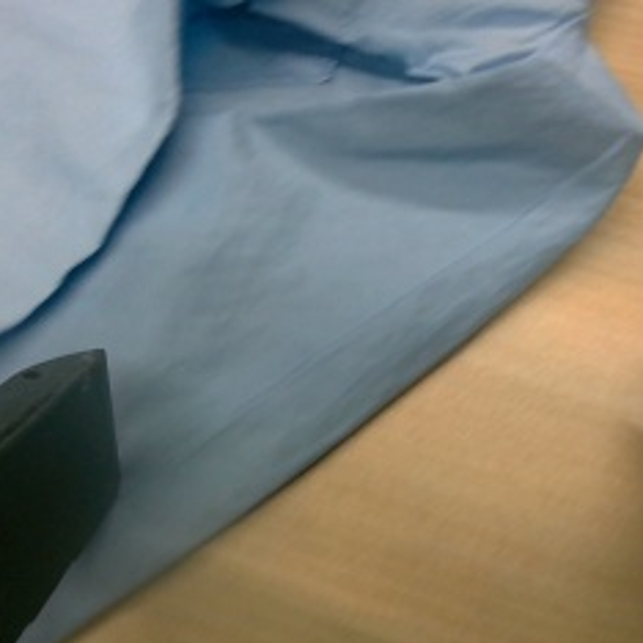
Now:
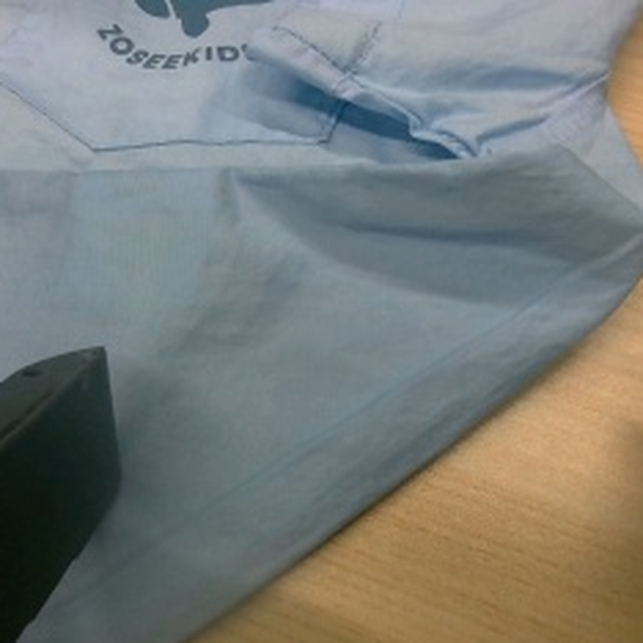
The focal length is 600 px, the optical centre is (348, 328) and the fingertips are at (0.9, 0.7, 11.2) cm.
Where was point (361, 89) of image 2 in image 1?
[359, 33]
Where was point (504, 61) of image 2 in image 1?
[492, 1]
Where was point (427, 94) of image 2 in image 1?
[422, 34]
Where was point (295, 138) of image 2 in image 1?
[300, 81]
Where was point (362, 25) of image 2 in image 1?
out of view
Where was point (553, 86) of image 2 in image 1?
[538, 23]
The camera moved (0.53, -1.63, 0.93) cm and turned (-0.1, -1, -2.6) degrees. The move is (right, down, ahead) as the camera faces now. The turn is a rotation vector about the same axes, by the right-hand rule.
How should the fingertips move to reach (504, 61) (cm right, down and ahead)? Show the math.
In image 1: (492, 1)
Lens distortion: small
Corrected for the turn = (492, 1) rotated by (0.1, 1, 2.6) degrees = (518, 5)
Shift in y = 5 - 61 = -56 px
Pixels from centre = 5 - 328 = -323 px
Depth = (focal length * move down - pixels from centre * move ahead) / shift = (600 * (-1.63) - (-323) * 0.93) / (-56) = (-978 - (-300.39)) / (-56) = -677.61 / (-56) = 12.1 cm
Right of the camera = (x - centre x) * depth / focal length = (504 - 348) * 12.1 / 600 = 3.1 cm
Down from the camera = (y - centre y) * depth / focal length = (61 - 328) * 12.1 / 600 = -5.4 cm
From the fingertips = (right, down, depth) - fingertips = (3.1, -5.4, 12.1) - (0.9, 0.7, 11.2) = (2.2, -6.1, 0.9) cm
Between the fingers? no
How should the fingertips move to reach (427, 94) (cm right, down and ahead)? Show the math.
In image 1: (422, 34)
Lens distortion: small
Corrected for the turn = (422, 34) rotated by (0.1, 1, 2.6) degrees = (446, 36)
Shift in y = 36 - 94 = -58 px
Pixels from centre = 36 - 328 = -292 px
Depth = (focal length * move down - pixels from centre * move ahead) / shift = (600 * (-1.63) - (-292) * 0.93) / (-58) = (-978 - (-271.56)) / (-58) = -706.44 / (-58) = 12.2 cm
Right of the camera = (x - centre x) * depth / focal length = (427 - 348) * 12.2 / 600 = 1.6 cm
Down from the camera = (y - centre y) * depth / focal length = (94 - 328) * 12.2 / 600 = -4.8 cm
From the fingertips = (right, down, depth) - fingertips = (1.6, -4.8, 12.2) - (0.9, 0.7, 11.2) = (0.7, -5.5, 1.0) cm
Between the fingers? no
